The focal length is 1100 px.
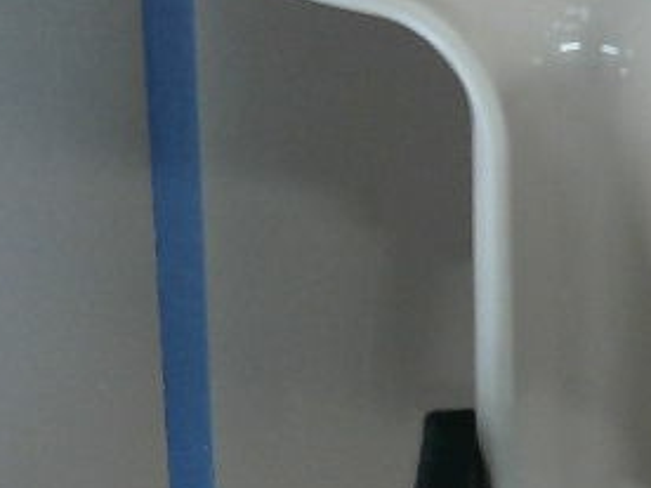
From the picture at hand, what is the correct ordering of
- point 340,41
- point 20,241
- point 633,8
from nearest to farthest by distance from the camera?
point 633,8 → point 340,41 → point 20,241

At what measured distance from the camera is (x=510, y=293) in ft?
0.51

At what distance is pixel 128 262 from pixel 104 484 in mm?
52

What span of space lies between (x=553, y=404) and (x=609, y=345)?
0.01 metres

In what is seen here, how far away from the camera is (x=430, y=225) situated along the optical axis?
0.22 meters

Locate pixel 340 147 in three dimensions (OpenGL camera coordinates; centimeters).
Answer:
(0.3, 1.9, -21.9)

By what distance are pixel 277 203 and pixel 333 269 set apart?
1.8 cm

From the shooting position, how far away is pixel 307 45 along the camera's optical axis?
213mm

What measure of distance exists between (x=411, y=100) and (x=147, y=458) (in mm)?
98

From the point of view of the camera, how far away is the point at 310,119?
21.8 cm

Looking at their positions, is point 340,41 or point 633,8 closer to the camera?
point 633,8

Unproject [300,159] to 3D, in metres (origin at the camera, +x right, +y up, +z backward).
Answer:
(-0.005, 0.017, -0.221)

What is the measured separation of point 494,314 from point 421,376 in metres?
0.08

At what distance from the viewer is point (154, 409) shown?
0.24 meters

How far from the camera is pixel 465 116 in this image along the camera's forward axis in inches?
8.39

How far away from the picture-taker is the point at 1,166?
0.754ft

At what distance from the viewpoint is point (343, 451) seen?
242 mm

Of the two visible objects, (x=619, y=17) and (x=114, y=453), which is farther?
(x=114, y=453)

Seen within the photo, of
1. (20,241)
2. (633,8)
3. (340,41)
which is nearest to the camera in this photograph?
(633,8)

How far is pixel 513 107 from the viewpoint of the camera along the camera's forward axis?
0.510 feet

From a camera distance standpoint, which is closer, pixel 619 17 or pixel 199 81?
pixel 619 17

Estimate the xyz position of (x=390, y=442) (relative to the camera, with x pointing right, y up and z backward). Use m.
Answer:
(0.014, -0.043, -0.240)

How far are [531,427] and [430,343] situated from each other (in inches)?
2.85
